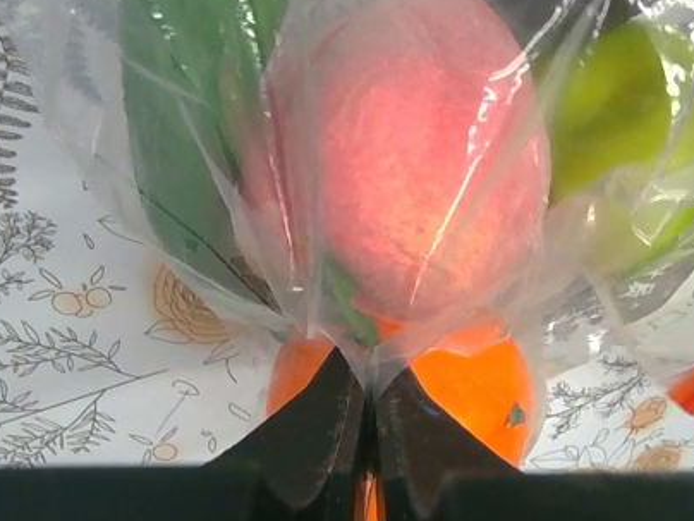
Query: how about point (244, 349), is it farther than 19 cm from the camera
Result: yes
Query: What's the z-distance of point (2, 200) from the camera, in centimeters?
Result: about 21.2 cm
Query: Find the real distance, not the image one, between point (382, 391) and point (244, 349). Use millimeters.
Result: about 154 mm
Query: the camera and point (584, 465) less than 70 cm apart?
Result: yes
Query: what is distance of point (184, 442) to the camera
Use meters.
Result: about 0.273 m
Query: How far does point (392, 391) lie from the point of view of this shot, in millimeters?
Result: about 108 mm
